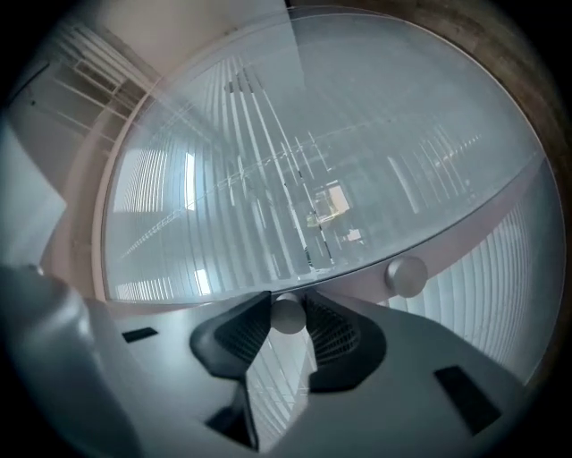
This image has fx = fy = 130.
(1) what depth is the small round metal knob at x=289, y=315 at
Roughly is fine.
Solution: 10 cm.
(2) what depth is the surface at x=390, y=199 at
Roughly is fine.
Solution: 12 cm.
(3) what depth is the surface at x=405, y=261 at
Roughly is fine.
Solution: 9 cm.
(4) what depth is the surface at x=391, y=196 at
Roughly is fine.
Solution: 12 cm.
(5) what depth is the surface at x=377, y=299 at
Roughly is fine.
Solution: 11 cm.
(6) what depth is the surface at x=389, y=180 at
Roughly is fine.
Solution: 12 cm.
